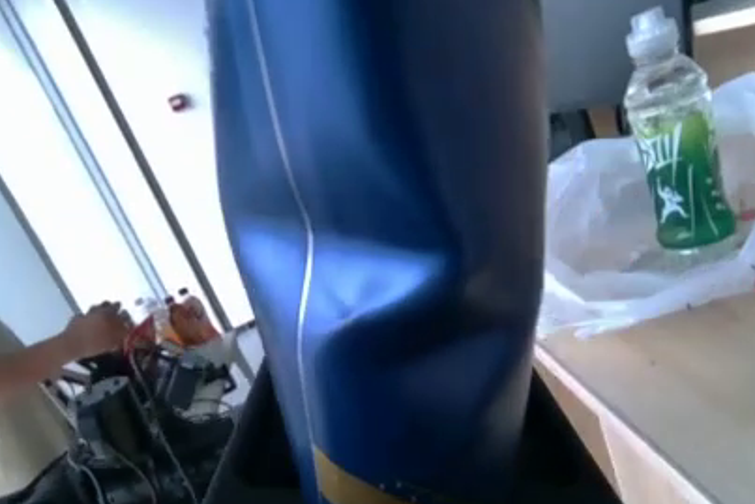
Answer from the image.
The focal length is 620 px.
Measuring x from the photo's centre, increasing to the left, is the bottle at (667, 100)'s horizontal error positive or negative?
Negative
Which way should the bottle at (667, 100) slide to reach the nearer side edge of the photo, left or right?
Right
